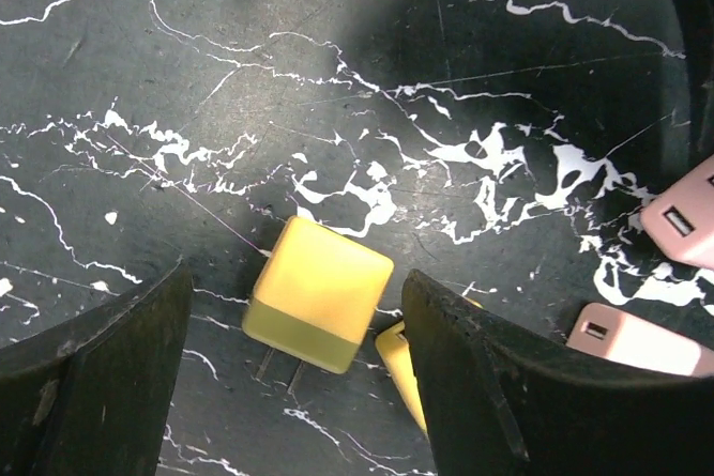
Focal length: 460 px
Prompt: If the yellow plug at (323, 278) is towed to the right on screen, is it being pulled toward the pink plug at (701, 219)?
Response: yes

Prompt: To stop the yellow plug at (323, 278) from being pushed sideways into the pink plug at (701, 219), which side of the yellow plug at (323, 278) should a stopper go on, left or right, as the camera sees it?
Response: right

